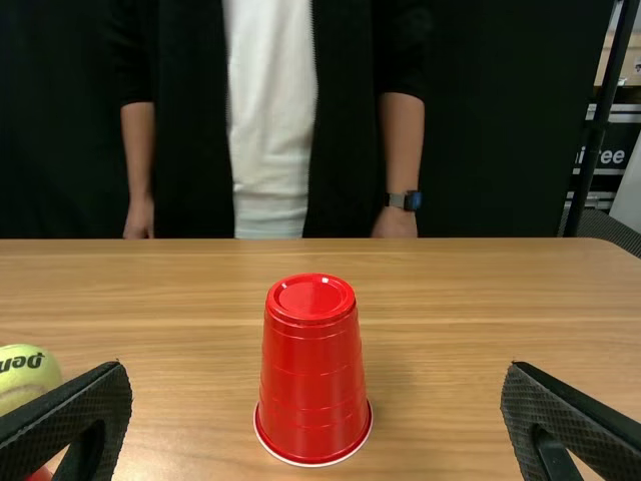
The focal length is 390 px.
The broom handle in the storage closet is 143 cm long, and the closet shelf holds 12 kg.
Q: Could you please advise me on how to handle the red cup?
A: Please grip it gently around its sides so that its thin wall isn't crushed.
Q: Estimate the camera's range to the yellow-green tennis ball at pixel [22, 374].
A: About 287 mm.
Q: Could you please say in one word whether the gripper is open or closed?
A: Open
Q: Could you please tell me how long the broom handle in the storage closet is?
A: The broom handle is 143 cm long.
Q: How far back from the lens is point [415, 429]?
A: 304 mm from the camera.
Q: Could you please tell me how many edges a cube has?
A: A cube has 12 edges.
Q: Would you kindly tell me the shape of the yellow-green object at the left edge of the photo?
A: It appears to be round, like a sphere.
